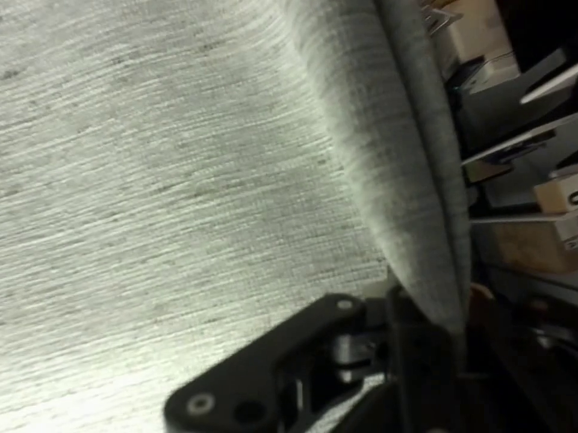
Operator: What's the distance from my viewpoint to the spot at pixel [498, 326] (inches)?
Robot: Approx. 4.0 in.
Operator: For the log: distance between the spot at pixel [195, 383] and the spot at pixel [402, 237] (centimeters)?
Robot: Approx. 6.8 cm.
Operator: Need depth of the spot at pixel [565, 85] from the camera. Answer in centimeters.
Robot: Approx. 213.5 cm.
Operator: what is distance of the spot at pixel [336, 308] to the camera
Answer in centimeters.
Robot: Approx. 11.7 cm.
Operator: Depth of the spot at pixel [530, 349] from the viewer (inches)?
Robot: Approx. 3.6 in.
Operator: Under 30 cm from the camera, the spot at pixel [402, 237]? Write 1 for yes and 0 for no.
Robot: 1
